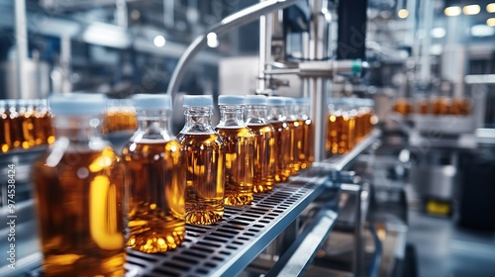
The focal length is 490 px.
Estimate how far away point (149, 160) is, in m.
0.416
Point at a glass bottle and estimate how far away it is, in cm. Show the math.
Pixel: (154, 179)
Endpoints: (150, 94), (156, 252)
Size in pixels = √((156 - 150)² + (252 - 94)²) = 158 px
Real size ≈ 13.7 cm
Distance = focal length · real size / size in pixels = 490 · 13.7 / 158 = 42.5 cm
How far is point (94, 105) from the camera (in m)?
0.358
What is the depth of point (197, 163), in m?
0.484
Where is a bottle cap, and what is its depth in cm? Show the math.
Pixel: (77, 104)
Endpoints: (49, 105), (105, 103)
Size in pixels = √((105 - 49)² + (105 - 103)²) = 56 px
Real size ≈ 4.1 cm
Distance = focal length · real size / size in pixels = 490 · 4.1 / 56 = 35.9 cm
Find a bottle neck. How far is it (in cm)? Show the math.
Pixel: (78, 128)
Endpoints: (54, 126), (99, 130)
Size in pixels = √((99 - 54)² + (130 - 126)²) = 45 px
Real size ≈ 3.4 cm
Distance = focal length · real size / size in pixels = 490 · 3.4 / 45 = 37.0 cm
